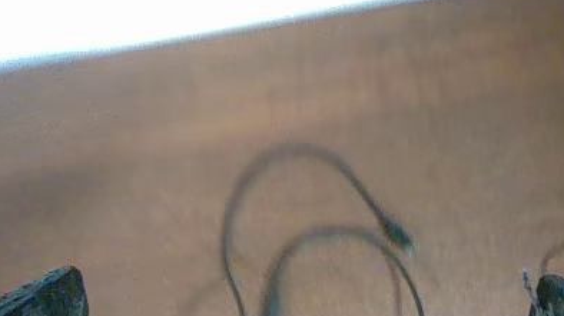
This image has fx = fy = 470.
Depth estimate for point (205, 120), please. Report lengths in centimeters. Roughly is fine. 50 centimeters
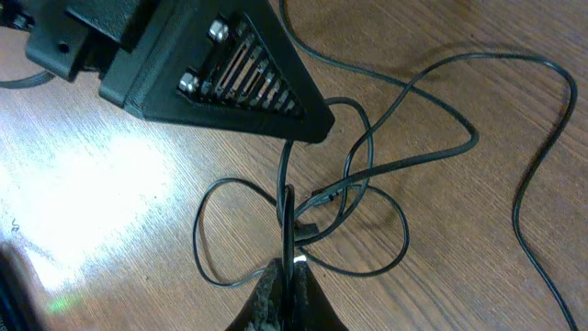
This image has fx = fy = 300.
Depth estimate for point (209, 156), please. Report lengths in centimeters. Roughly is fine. 29 centimeters
